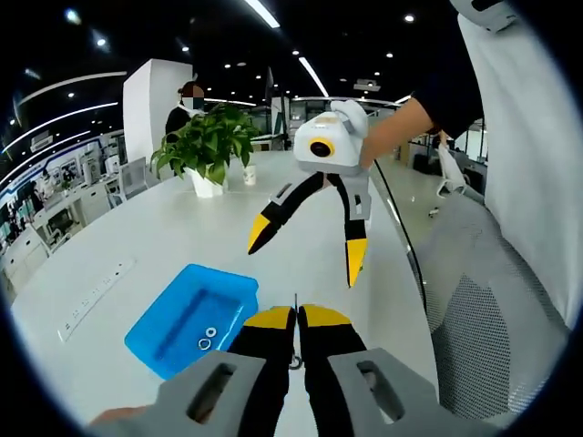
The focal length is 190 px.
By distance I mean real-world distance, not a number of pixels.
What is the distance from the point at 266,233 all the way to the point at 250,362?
0.590ft

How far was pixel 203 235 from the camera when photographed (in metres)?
0.433

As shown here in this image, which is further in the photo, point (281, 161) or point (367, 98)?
point (367, 98)

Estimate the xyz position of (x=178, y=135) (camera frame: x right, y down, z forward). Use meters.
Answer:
(-0.420, -0.303, 0.550)

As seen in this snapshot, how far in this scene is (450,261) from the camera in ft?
0.801

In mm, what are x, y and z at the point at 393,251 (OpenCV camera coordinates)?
(200, 66, 356)

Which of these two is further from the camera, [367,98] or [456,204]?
[367,98]

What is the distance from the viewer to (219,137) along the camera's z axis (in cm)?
53.3

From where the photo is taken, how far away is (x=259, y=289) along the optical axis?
28.5 centimetres

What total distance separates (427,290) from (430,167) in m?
5.365

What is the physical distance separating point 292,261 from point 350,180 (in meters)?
0.190

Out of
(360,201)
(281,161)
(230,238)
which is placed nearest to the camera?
(360,201)

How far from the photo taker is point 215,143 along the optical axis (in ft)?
1.612

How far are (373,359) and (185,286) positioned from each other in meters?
0.274

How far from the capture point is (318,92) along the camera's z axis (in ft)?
15.987

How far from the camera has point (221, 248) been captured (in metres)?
0.387

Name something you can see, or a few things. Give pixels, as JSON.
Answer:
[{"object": "tweezers", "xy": [296, 301]}]

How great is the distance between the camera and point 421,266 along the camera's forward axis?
1.009 ft
